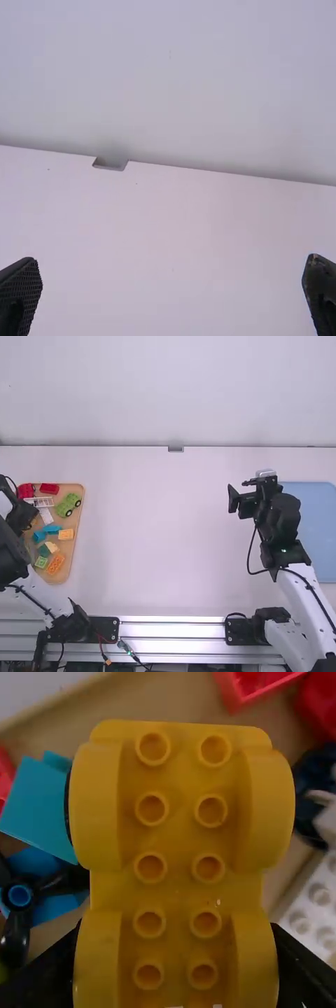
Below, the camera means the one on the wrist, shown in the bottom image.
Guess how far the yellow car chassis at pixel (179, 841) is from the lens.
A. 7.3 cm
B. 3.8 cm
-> A. 7.3 cm
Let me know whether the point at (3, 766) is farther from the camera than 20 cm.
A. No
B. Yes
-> A. No
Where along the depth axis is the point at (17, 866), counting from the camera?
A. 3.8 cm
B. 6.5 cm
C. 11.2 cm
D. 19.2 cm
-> C. 11.2 cm
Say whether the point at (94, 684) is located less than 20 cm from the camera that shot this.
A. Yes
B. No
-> A. Yes
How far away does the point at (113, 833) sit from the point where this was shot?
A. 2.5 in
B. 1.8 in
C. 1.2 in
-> A. 2.5 in
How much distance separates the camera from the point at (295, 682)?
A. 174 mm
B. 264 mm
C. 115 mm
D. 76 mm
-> C. 115 mm
